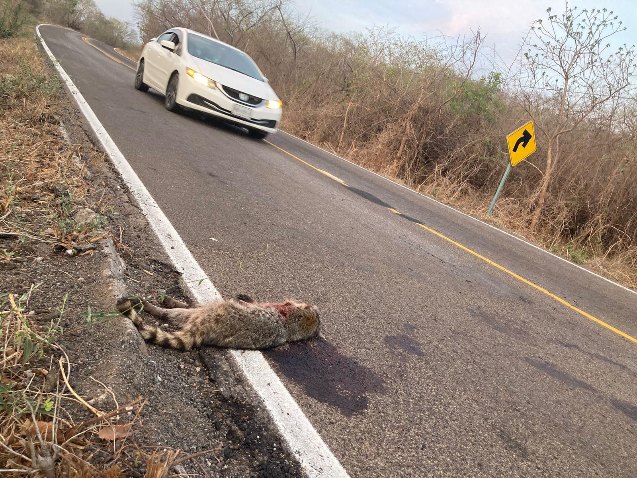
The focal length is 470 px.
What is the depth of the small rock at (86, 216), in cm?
371.5
